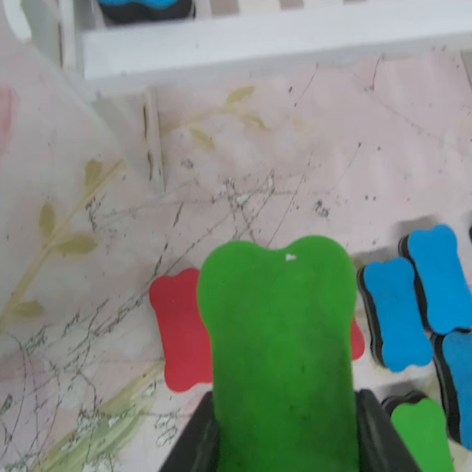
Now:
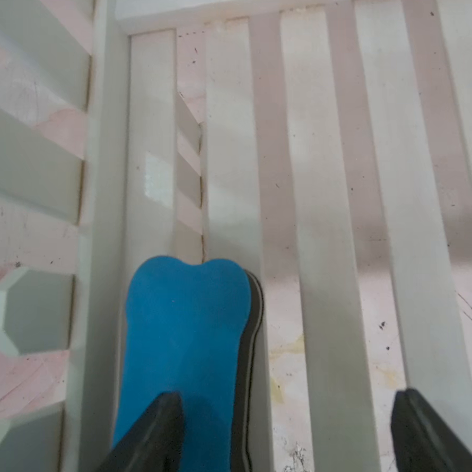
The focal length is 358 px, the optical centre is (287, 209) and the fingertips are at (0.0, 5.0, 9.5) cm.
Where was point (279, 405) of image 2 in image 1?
[212, 151]
